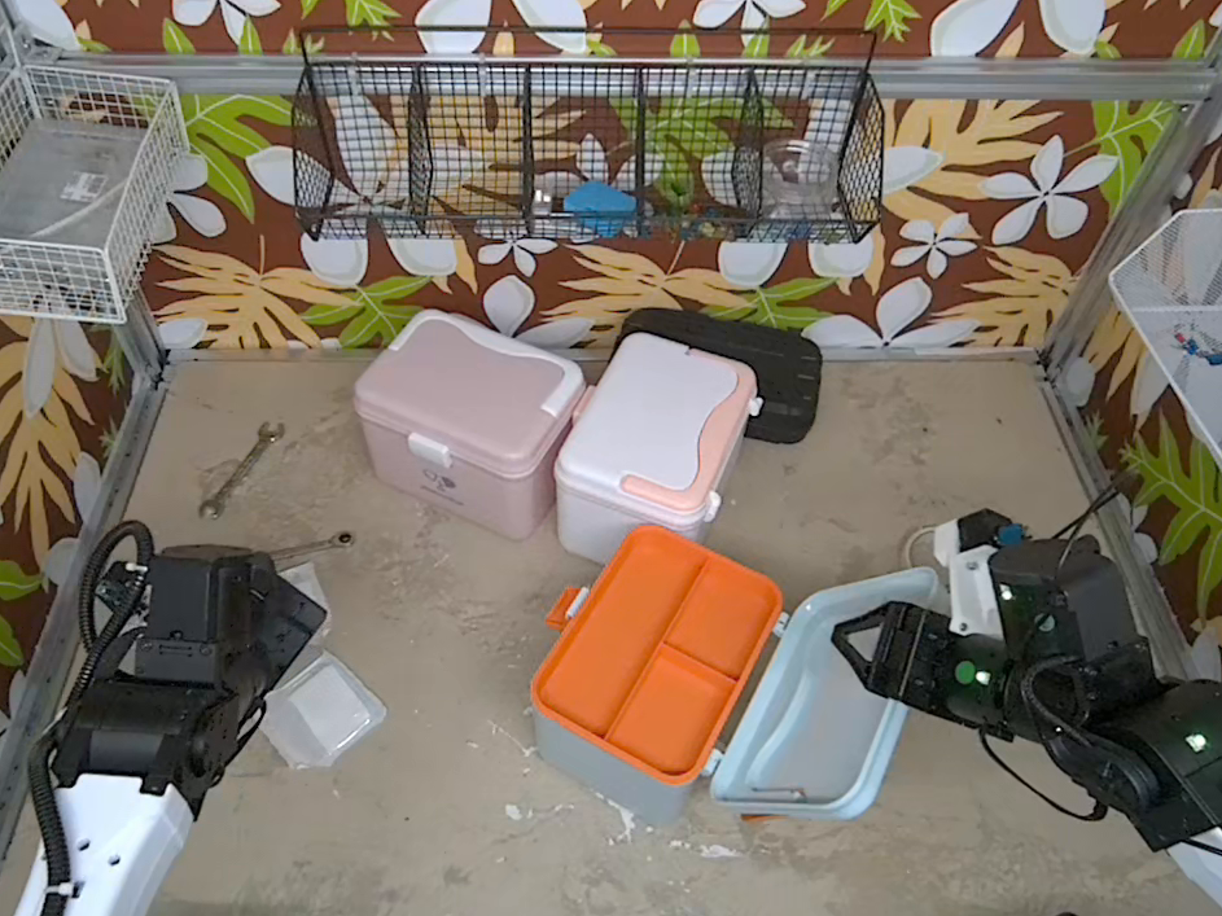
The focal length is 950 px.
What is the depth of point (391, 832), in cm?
86.6
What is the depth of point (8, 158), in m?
0.895
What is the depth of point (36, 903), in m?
0.461
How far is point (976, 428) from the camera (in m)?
1.171
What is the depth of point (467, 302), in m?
1.198
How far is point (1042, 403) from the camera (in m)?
1.196
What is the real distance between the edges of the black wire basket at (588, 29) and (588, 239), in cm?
21.1
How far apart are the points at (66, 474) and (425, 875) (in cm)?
61.5
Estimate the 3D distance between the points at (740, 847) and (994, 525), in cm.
38.3
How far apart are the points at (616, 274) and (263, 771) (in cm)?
68.7
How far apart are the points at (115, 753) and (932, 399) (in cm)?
101.5
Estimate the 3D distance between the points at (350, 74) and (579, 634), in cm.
58.3
